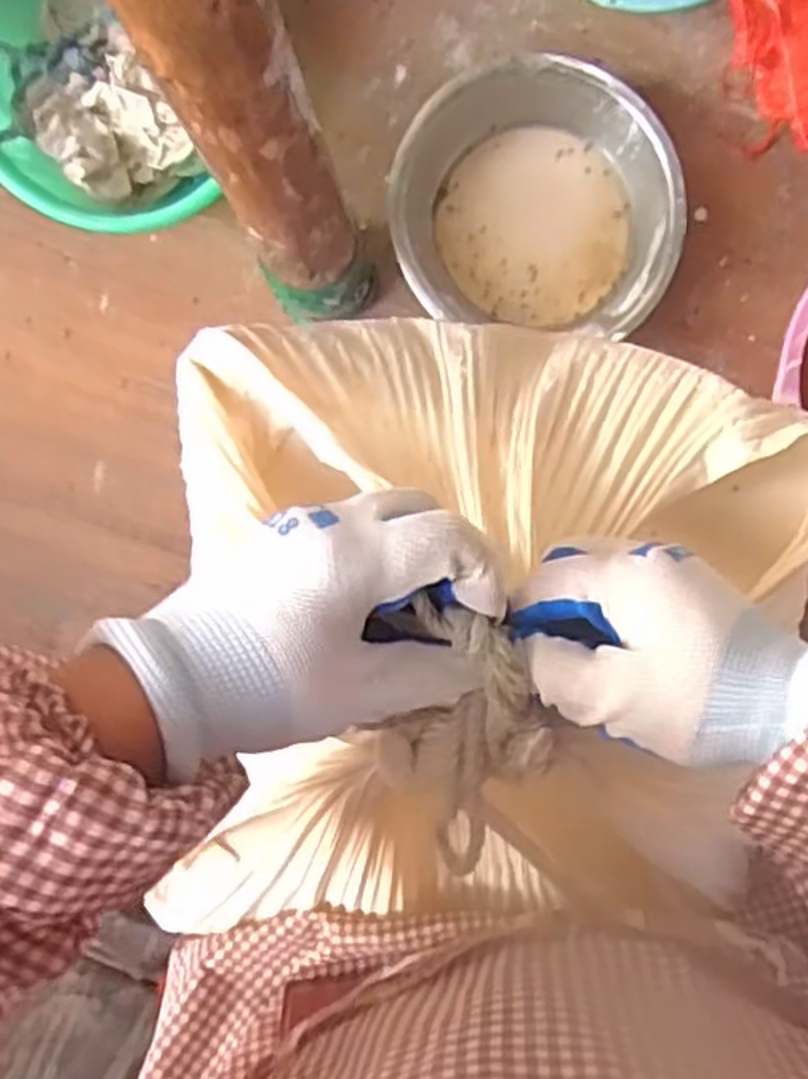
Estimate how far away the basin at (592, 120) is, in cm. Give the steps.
Edges: (386, 197), (687, 197)
Actual span ≈ 36.9 cm
Apparent span = 687 − 386 = 301 px
Focal length ≈ 950 px
Depth = focal length × actual span / apparent span = 950 × 36.9 / 301 = 116.5 cm
